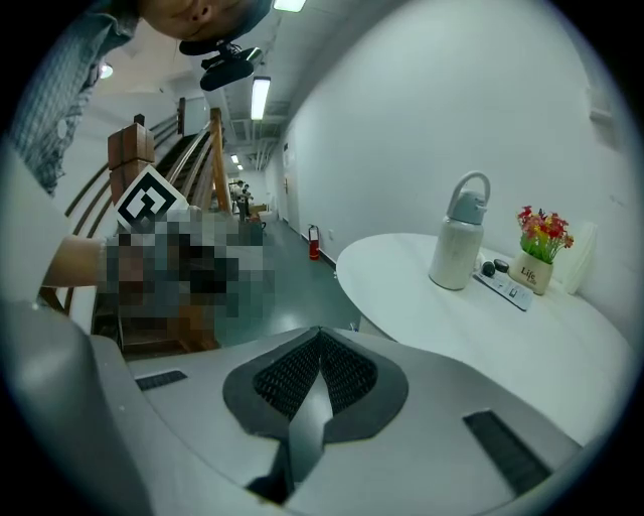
the point at [281, 166] camera range ... 3.330 m.
the point at [236, 331] camera range ... 1.006 m.
the point at [355, 153] camera range ... 1.012 m.
the tabletop near [454, 324] camera range ... 0.175 m.
the point at [350, 195] camera range ... 1.197 m.
the white jug near [458, 242] camera range ... 0.210 m.
